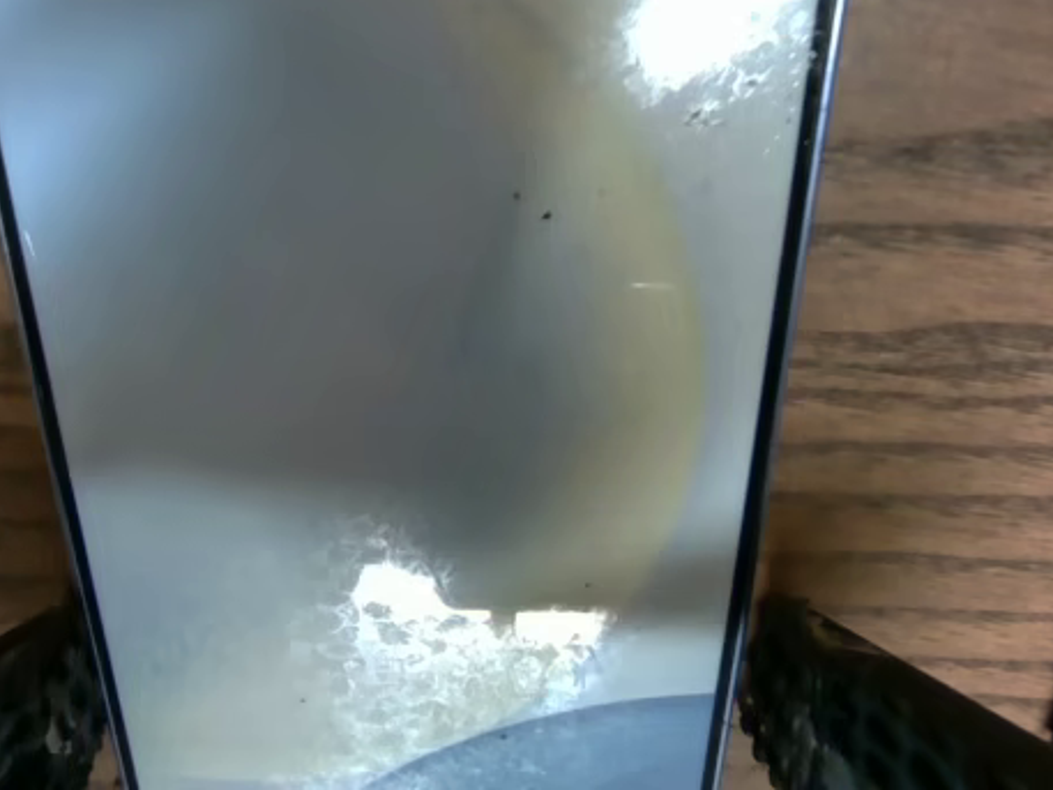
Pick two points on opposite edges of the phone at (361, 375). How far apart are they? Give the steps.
Actual size: about 7.8 cm
Opposite edges: (33, 375), (782, 375)
Size in pixels = 782 - 33 = 749 px
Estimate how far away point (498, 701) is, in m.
0.089
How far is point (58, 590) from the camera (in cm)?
9.5
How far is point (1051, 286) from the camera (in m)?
0.079
